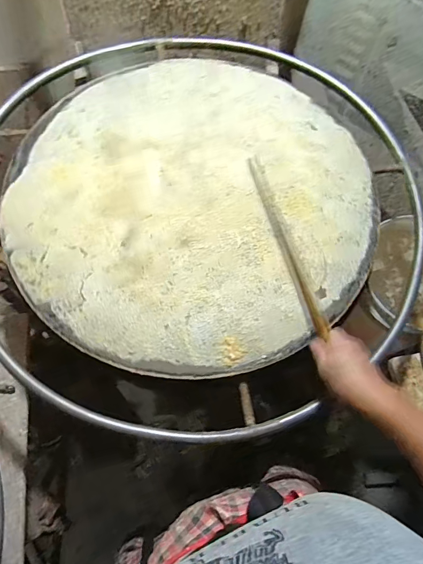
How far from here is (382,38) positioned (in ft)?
2.931

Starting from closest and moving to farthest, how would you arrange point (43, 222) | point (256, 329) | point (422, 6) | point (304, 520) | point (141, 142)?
point (304, 520), point (256, 329), point (43, 222), point (141, 142), point (422, 6)

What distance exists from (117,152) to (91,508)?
109.8cm

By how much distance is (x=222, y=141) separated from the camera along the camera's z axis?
738mm

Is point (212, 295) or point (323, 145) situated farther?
point (323, 145)

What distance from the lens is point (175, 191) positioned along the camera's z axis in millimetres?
688

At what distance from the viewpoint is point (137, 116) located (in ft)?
2.478

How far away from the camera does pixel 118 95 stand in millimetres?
774

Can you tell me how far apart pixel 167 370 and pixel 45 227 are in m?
0.317

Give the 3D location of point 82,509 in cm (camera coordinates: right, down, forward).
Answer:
(-41.7, 73.9, 118.8)

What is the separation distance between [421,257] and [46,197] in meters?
0.658

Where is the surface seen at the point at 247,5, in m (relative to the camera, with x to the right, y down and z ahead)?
(0.084, -0.627, 0.961)

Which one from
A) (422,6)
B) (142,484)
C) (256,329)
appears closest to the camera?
(256,329)

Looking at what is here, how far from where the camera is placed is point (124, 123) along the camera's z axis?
746 millimetres

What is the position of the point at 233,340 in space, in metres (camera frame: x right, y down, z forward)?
(0.034, 0.091, 0.581)

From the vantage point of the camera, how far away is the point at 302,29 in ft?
3.245

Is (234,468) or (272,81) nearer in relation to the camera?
(272,81)

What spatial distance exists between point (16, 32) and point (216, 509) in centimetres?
106.2

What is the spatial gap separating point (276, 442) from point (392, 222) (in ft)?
2.480

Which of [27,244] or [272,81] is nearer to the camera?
[27,244]

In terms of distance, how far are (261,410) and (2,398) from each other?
681 mm

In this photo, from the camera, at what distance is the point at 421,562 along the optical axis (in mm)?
224

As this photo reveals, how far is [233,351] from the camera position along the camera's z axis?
0.574 meters
